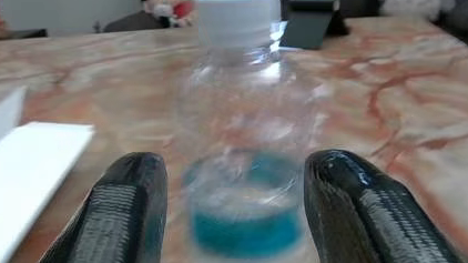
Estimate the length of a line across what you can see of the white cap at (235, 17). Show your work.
Actual size: about 3.0 cm
Edge pixels: (196, 17), (280, 17)
Size in the image = 280 - 196 = 84 px
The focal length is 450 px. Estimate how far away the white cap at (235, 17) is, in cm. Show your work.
Depth = focal length * actual size / size in the image = 450 * 3.0 / 84 = 16.1 cm
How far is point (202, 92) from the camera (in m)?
0.165
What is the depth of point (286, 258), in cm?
18.0
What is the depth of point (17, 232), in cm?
21.6
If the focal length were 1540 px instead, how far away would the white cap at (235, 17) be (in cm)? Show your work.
Depth = focal length * actual size / size in the image = 1540 * 3.0 / 84 = 55.0 cm
